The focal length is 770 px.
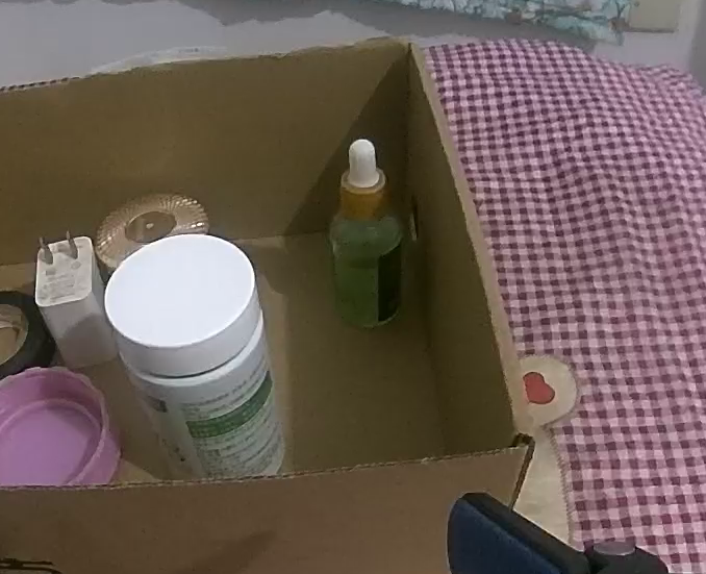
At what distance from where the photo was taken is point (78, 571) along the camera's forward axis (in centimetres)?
23.9

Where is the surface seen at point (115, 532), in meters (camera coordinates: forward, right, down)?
(0.220, -0.070, 0.074)

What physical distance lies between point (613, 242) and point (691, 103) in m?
0.149

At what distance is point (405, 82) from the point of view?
34.9 centimetres

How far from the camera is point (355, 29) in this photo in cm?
98.5

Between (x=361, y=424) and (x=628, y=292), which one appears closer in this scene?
(x=361, y=424)

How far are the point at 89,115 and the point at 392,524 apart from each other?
0.776 feet

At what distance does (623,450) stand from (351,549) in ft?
0.474

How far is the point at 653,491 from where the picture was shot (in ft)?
1.005

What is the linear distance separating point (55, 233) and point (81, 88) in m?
0.092

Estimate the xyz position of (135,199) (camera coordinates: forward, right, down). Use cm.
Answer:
(37.0, -10.5, -4.3)

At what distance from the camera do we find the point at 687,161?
42.8 centimetres

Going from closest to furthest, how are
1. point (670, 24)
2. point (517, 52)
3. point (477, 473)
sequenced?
point (477, 473), point (517, 52), point (670, 24)

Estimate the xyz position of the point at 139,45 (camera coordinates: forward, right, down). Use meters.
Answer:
(0.996, -0.280, -0.330)

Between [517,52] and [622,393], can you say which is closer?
[622,393]

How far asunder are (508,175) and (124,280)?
26.5cm

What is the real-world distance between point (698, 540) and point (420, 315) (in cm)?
16.4

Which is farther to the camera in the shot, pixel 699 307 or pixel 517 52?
pixel 517 52

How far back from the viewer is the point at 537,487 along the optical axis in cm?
31.1

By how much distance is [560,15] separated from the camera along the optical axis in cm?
94.1

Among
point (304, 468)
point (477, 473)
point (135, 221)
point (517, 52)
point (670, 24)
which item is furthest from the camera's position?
point (670, 24)

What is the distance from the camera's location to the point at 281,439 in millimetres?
316

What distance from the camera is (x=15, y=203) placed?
0.376 meters
